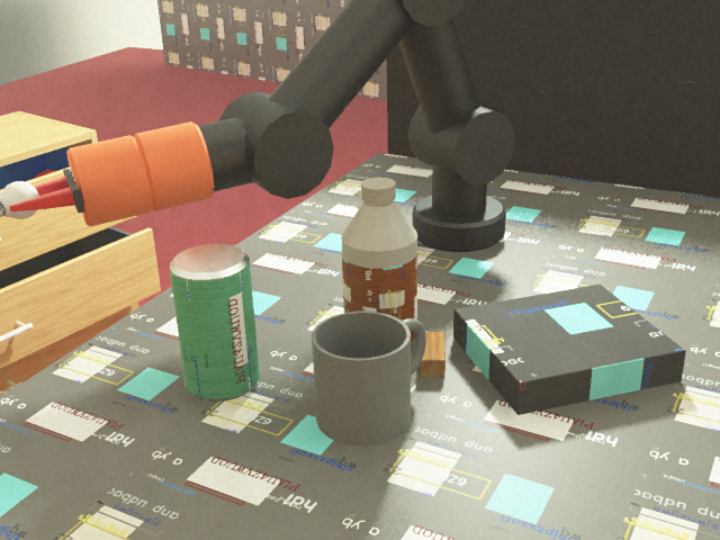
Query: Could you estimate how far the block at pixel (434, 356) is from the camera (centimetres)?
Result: 78.2 cm
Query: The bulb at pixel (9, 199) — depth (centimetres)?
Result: 76.8 cm
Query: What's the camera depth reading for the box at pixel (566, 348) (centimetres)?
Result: 76.2 cm
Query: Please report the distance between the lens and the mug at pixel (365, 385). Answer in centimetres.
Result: 67.3 cm
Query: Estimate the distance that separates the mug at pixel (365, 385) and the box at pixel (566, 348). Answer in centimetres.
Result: 19.4 cm
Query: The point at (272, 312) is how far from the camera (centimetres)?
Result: 90.1 cm
